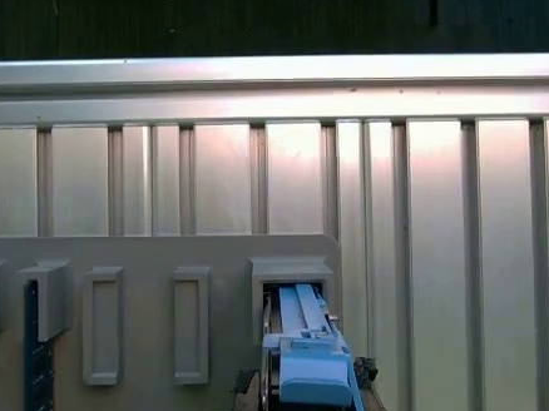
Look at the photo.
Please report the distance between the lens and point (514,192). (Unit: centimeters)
Close to 28.0 centimeters.
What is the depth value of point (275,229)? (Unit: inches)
Maybe 10.9 inches.
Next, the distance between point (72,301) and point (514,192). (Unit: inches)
9.9 inches
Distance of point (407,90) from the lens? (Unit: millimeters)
I'd estimate 277 millimeters.
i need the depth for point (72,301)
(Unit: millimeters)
That's 264 millimeters.
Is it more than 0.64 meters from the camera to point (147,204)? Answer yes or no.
no
